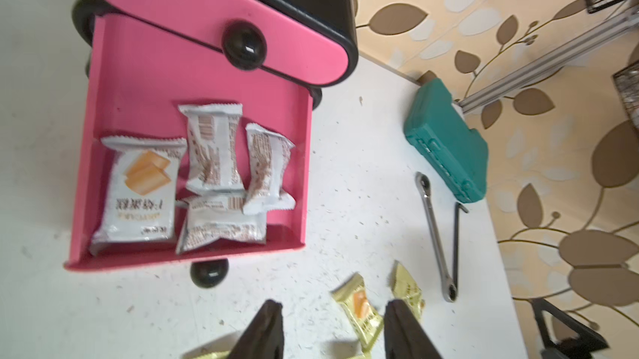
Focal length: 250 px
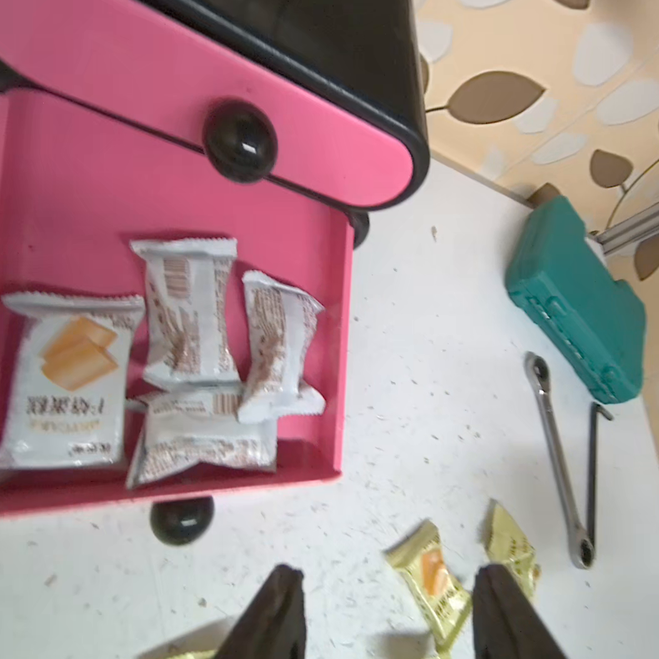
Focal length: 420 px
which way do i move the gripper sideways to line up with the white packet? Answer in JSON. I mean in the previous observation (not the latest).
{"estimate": "left"}
